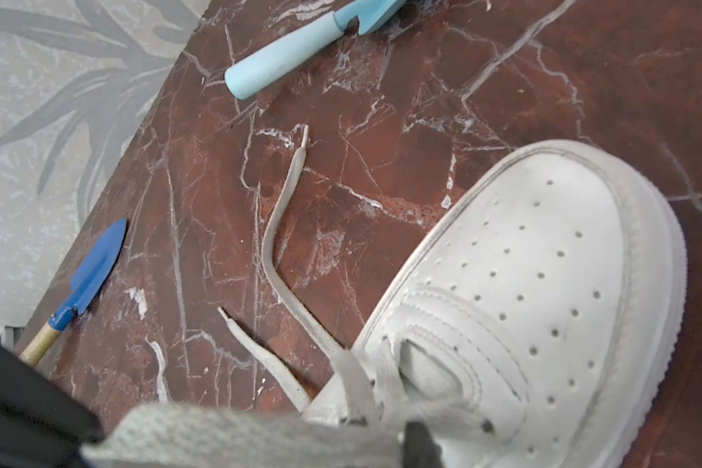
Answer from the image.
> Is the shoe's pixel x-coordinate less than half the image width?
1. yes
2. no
2
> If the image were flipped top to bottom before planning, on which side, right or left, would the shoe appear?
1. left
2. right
2
